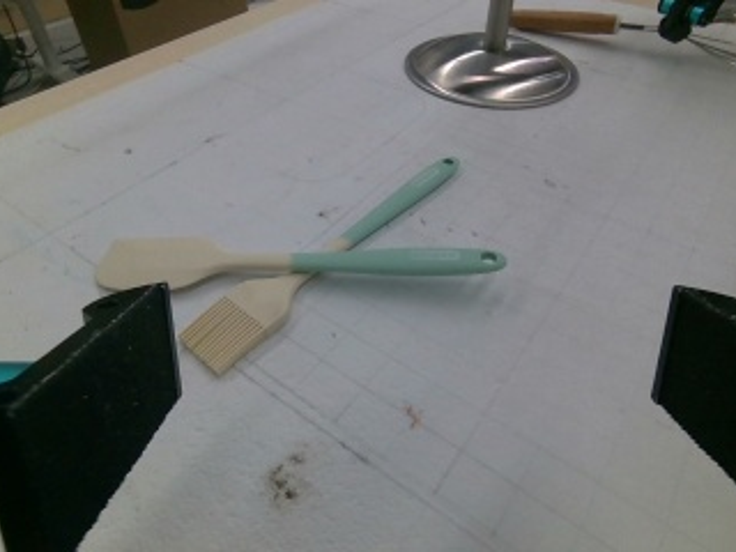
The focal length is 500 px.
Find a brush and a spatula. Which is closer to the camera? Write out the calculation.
Brush: at (244, 316), depth ≈ 23.4 cm
Spatula: at (143, 261), depth ≈ 26.9 cm
Depths: 23.4 < 26.9
Answer: brush
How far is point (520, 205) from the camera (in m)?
0.303
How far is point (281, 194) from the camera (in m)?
0.310
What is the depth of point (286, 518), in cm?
17.8
